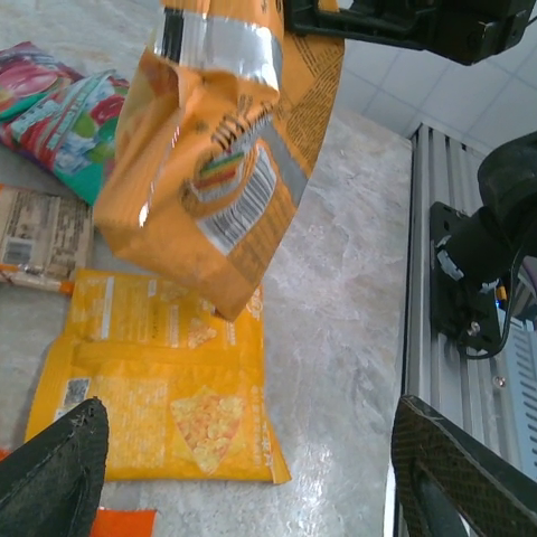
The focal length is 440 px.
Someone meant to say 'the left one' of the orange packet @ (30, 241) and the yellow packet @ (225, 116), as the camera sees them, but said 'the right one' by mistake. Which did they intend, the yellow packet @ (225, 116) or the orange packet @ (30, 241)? the orange packet
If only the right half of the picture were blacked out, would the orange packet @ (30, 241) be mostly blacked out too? no
